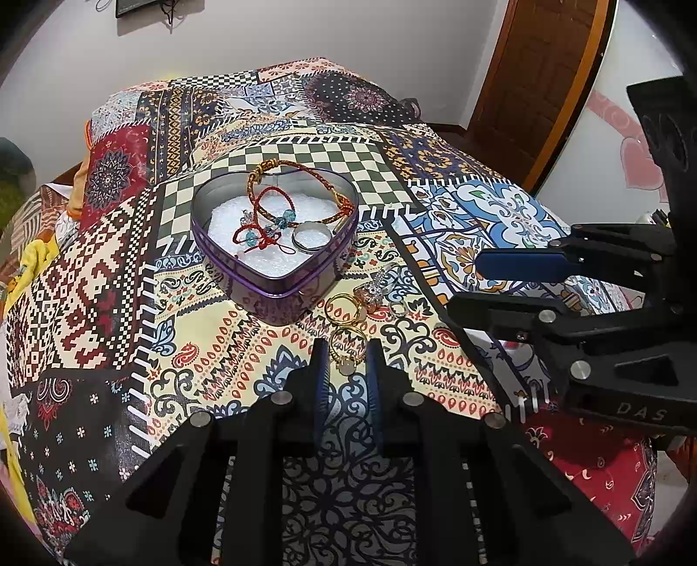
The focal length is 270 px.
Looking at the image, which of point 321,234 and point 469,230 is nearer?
point 321,234

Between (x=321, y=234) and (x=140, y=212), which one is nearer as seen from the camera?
(x=321, y=234)

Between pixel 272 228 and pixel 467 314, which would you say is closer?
pixel 467 314

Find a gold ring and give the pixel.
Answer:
(347,348)

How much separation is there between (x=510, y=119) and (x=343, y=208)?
1950 mm

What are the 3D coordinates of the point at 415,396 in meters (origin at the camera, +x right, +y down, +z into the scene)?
(0.022, 0.038, 0.080)

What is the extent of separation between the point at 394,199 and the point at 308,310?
4.97 inches

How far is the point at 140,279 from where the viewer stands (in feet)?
0.458

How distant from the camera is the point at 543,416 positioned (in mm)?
94

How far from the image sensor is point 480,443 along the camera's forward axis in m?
0.061

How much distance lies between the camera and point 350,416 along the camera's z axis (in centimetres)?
10.0

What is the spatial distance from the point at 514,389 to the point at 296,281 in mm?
119

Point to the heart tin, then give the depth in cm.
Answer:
[279, 279], 11.0 cm

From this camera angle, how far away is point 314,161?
0.722ft

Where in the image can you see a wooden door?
(536, 79)

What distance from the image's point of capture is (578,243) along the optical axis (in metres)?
0.102

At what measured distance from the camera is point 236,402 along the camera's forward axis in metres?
0.104

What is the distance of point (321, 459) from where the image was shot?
87 millimetres

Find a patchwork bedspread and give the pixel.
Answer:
(109, 279)

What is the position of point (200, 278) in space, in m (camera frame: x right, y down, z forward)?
(-0.091, -0.002, 0.146)

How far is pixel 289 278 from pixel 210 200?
86 mm
